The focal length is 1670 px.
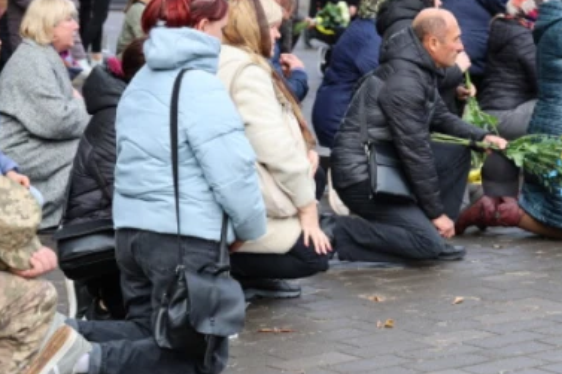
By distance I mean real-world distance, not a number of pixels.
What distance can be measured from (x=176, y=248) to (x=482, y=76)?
639cm

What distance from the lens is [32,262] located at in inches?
225

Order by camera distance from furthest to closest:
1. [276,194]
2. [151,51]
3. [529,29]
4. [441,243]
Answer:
[529,29], [441,243], [276,194], [151,51]

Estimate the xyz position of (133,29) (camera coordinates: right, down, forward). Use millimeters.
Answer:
(-1221, -1308, 13909)

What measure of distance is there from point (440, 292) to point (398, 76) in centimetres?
139

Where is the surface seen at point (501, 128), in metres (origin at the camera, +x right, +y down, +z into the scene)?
(1.52, -0.40, 11.50)

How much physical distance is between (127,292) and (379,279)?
8.07ft

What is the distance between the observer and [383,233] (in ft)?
31.7

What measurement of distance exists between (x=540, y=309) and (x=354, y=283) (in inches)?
48.3

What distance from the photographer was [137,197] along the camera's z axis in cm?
690

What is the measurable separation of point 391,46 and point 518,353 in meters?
2.75

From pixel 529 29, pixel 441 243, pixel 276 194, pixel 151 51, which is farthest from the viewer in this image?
pixel 529 29

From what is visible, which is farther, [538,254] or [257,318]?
[538,254]

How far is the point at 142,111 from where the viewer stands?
6.83 metres

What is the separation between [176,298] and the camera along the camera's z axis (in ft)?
22.1

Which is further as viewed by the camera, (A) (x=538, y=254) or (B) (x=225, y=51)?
(A) (x=538, y=254)

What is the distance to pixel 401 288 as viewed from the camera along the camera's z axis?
29.8 ft

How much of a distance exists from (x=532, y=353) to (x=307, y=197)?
1329 mm

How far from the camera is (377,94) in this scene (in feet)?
31.6

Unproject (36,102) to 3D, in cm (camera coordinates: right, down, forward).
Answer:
(-147, -51, 1009)

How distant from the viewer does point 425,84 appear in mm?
9628

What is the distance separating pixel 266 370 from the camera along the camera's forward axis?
730 cm
